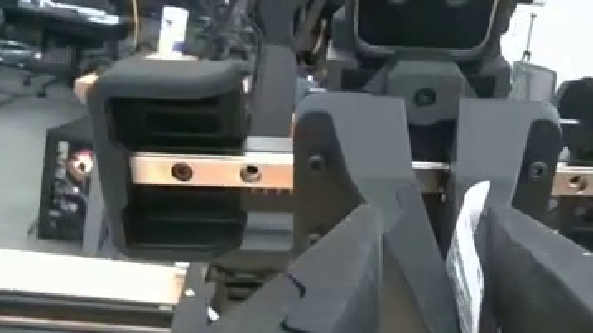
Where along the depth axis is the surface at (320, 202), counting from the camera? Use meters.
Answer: The depth is 0.149m.
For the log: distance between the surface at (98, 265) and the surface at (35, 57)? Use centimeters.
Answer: 460.2cm
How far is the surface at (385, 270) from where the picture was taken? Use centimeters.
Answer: The surface at (385, 270) sits about 11.9cm away.
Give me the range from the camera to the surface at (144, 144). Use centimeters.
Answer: Estimated at 17.3cm.
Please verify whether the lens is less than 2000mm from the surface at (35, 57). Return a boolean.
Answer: False
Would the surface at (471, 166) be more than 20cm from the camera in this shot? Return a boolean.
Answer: False
